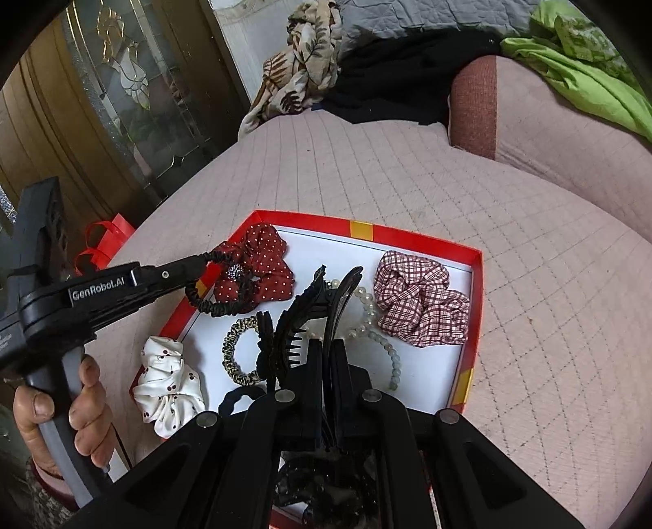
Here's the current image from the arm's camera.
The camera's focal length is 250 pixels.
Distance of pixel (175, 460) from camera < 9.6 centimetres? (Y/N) Y
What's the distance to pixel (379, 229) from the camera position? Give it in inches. 9.4 inches
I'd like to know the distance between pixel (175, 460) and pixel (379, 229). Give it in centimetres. 23.9 centimetres
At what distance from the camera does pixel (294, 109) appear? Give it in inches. 22.3 inches
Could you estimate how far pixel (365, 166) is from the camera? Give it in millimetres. 366 millimetres
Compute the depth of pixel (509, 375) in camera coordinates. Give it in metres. 0.152 metres
